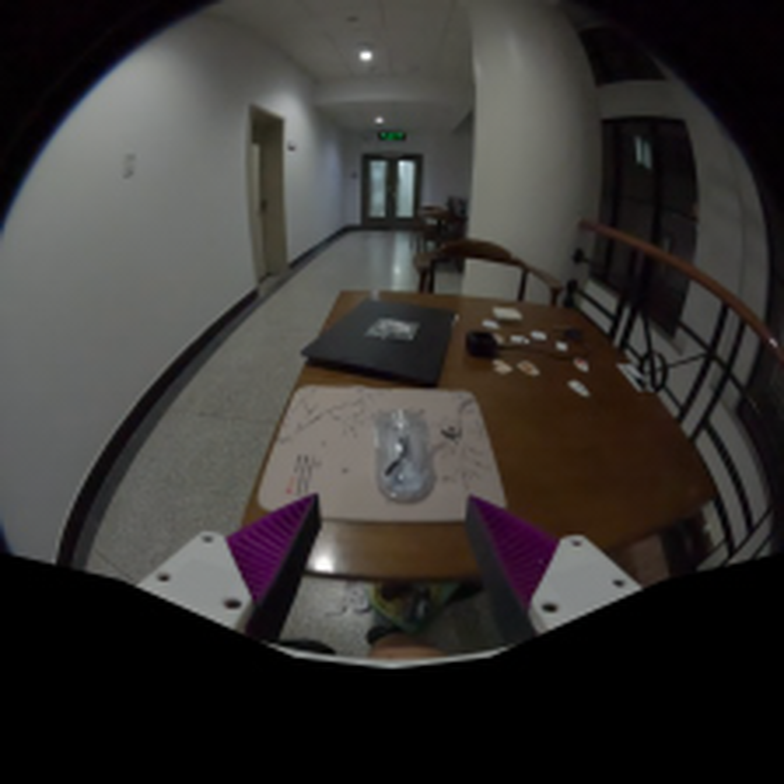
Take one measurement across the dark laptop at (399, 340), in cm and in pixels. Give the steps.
True size ≈ 22.3 cm
Edges: (332, 327), (445, 350)
Size in pixels = sqrt((445 - 332)^2 + (350 - 327)^2) = 115 px
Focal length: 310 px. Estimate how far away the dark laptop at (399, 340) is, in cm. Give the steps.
Depth = focal length * true size / size in pixels = 310 * 22.3 / 115 = 60.1 cm
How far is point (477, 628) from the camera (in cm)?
72.2
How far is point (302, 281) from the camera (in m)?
3.408
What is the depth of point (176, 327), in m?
1.659
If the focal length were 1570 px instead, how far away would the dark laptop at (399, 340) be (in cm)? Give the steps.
Depth = focal length * true size / size in pixels = 1570 * 22.3 / 115 = 304.4 cm
